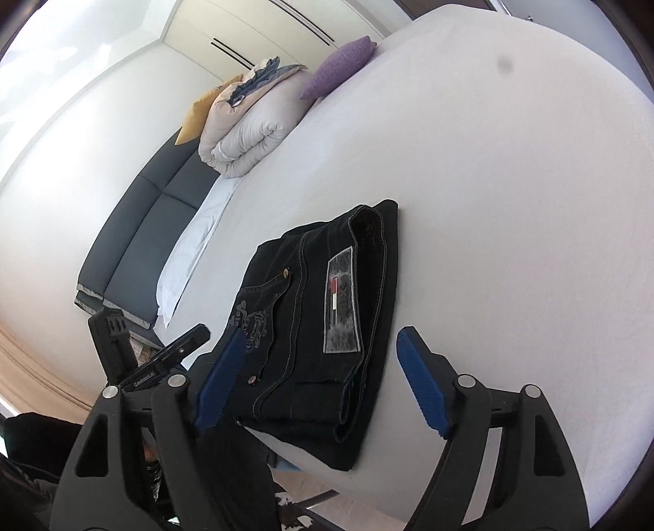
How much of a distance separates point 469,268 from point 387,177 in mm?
177

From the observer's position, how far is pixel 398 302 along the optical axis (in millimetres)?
188

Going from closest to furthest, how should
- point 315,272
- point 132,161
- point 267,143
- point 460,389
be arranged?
point 460,389 < point 315,272 < point 267,143 < point 132,161

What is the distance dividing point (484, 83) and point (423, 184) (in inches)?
7.70

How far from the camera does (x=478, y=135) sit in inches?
7.76

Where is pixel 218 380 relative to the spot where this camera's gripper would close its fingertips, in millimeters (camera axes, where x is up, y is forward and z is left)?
(-6, -49, 38)

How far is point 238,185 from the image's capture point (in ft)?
4.65

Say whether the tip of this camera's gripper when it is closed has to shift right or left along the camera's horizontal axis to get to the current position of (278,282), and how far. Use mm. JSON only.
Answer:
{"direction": "left", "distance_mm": 50}

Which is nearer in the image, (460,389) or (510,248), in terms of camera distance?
(460,389)

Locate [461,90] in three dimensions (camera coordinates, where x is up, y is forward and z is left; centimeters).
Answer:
(24.4, 25.0, -19.9)

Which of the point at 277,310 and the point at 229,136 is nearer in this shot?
the point at 277,310

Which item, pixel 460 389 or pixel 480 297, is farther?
pixel 480 297

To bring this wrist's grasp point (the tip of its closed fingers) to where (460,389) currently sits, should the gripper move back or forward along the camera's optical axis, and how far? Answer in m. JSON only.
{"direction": "back", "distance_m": 0.061}

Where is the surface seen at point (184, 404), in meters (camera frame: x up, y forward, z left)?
(-0.045, 0.063, 0.043)

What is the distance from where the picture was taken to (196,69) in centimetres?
206.3

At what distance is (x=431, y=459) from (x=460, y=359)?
0.213 ft

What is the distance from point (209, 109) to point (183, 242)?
77.6cm

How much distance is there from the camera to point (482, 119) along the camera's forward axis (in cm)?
20.0

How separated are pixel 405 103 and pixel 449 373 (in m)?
0.44

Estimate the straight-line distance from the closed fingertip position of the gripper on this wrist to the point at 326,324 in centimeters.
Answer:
8.0

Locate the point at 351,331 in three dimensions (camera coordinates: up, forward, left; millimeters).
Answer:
(-50, 184, -24)

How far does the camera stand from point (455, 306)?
0.15m

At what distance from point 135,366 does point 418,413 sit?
31.1cm

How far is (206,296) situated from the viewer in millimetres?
705

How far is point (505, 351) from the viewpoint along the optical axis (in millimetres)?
108

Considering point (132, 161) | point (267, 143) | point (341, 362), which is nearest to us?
point (341, 362)

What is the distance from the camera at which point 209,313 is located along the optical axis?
0.59 meters
